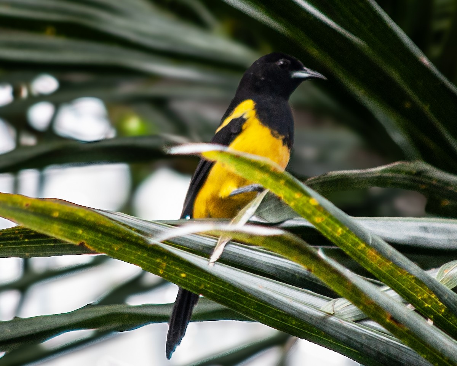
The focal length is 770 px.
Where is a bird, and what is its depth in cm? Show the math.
Location: (243, 134)
Opposite edges: (167, 358), (286, 54)
Size in the image = √((286 - 167)² + (358 - 54)²) = 326 px
Actual size ≈ 20.0 cm
Depth = focal length · actual size / size in the image = 770 · 20.0 / 326 = 47.2 cm
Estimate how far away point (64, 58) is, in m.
0.460
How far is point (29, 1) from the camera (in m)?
0.459
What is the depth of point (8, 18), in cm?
44.9
